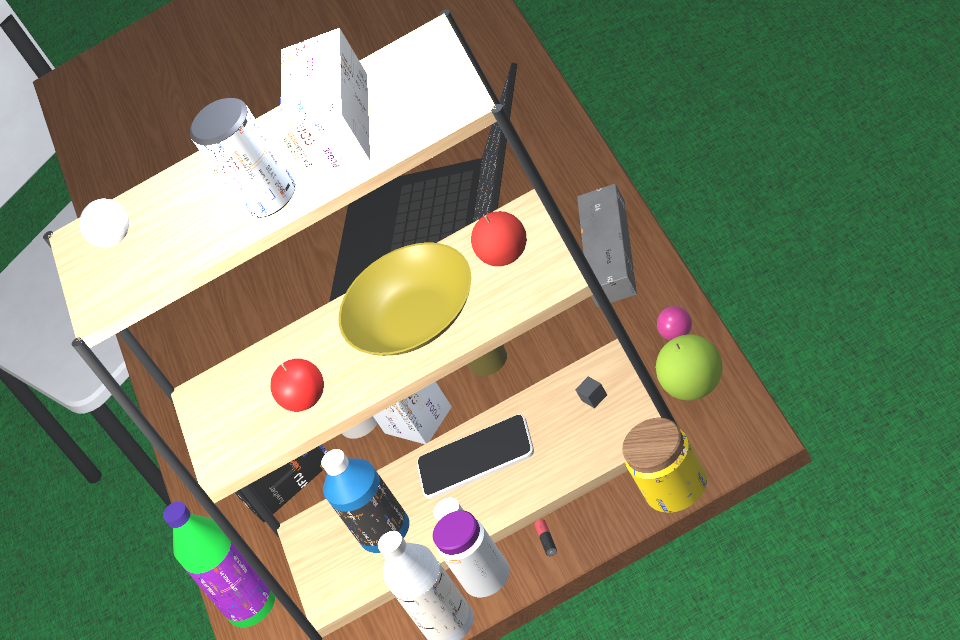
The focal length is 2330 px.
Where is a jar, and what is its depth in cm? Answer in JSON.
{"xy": [664, 465], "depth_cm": 268.8}
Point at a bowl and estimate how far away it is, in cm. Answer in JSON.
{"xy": [405, 299], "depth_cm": 271.6}
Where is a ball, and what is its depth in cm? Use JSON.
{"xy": [104, 223], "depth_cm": 249.2}
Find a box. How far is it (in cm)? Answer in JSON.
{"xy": [607, 241], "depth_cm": 304.1}
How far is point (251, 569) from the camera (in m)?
2.872
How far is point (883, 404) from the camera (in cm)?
366.3
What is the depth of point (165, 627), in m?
3.968
